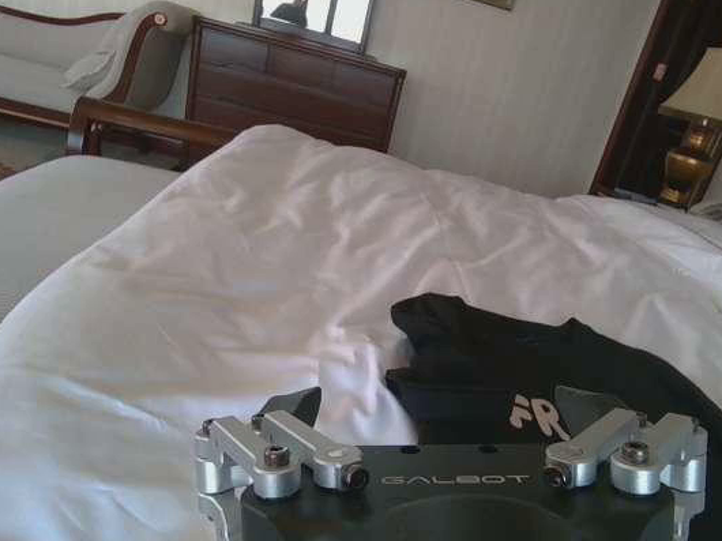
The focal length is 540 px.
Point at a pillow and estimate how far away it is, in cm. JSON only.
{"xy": [87, 71], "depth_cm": 268.9}
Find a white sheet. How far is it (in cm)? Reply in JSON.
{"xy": [248, 288], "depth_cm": 62.5}
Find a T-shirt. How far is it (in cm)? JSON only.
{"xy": [484, 374], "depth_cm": 53.2}
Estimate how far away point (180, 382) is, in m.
0.420
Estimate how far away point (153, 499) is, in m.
0.329
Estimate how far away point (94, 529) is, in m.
0.298
